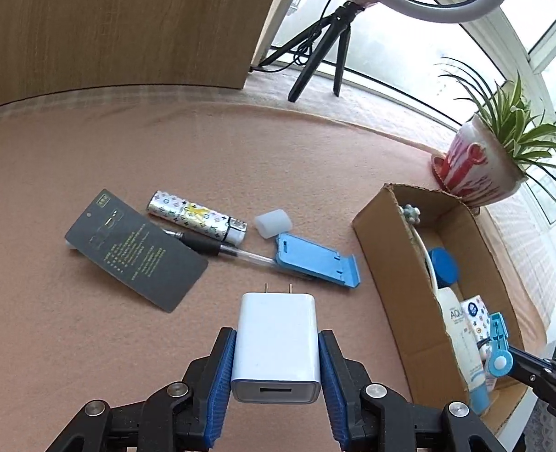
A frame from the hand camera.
[request] What depth would a depth sensor at the camera report for the spot at pixel (120, 297) in centimetres? A rough figure will do.
[reply] 17 cm.
[request] What depth would a depth sensor at the camera report for the spot at pixel (426, 148) in centimetres? A rough figure will do.
[reply] 54 cm.
[request] What depth would a depth sensor at the camera report for the spot at pixel (74, 352) in centimetres? A rough figure will do.
[reply] 14 cm.
